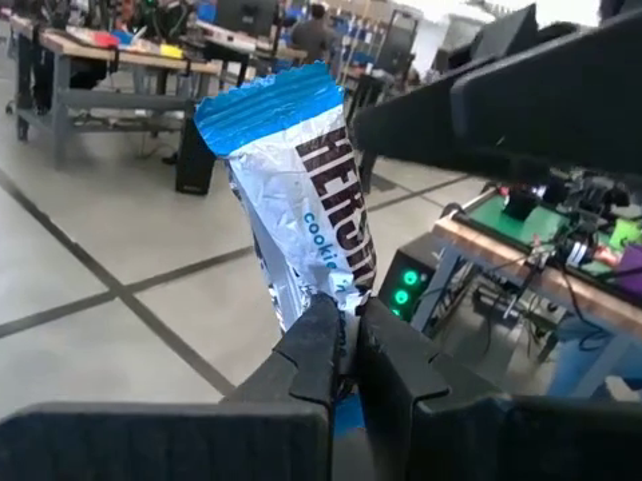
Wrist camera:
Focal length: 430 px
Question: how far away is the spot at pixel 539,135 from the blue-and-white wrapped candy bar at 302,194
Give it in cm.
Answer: 4.7

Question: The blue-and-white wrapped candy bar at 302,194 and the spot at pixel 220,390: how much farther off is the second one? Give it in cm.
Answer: 161.0

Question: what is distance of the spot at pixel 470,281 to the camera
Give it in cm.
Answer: 261.1

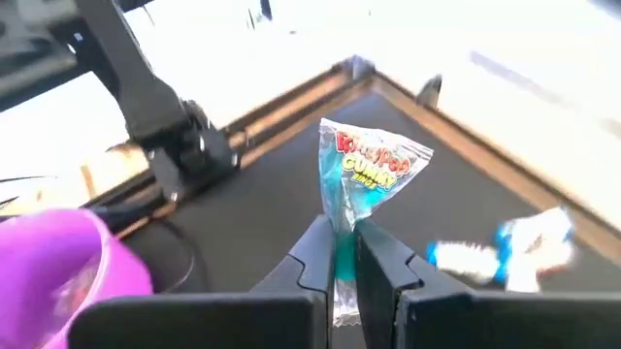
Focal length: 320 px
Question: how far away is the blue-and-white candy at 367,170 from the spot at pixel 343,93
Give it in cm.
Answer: 52.5

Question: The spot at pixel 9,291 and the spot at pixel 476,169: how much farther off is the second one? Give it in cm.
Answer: 12.0

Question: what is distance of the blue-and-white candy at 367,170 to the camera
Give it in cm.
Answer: 9.8

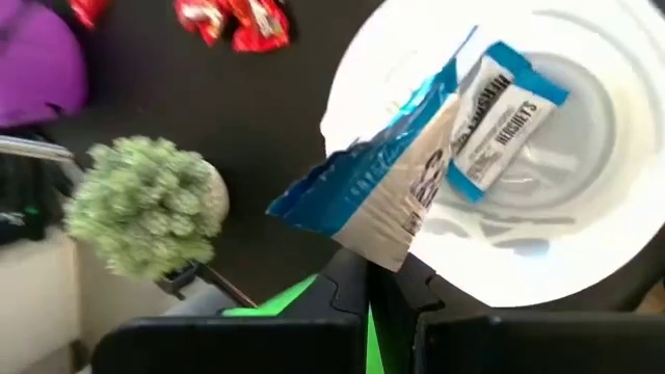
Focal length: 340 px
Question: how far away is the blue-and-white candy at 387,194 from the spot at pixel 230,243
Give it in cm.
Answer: 40.0

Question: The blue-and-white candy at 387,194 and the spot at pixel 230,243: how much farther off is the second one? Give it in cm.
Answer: 36.3

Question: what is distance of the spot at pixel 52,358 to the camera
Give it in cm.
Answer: 277.9

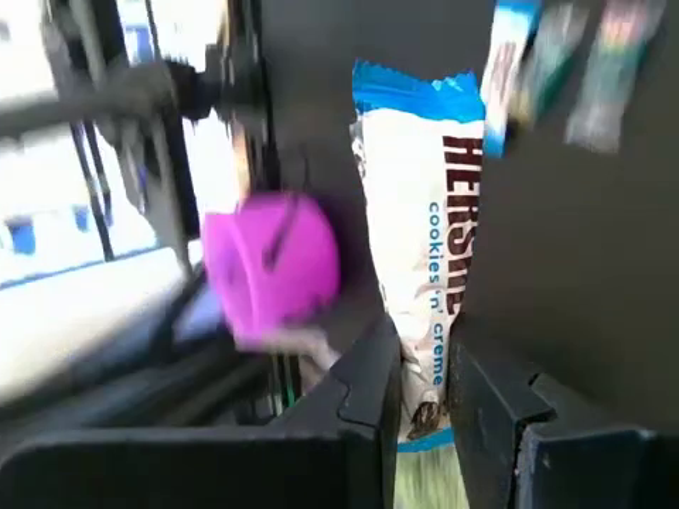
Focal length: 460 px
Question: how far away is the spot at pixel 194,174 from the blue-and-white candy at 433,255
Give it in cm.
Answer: 104.2

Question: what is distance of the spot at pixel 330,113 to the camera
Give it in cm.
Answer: 52.8

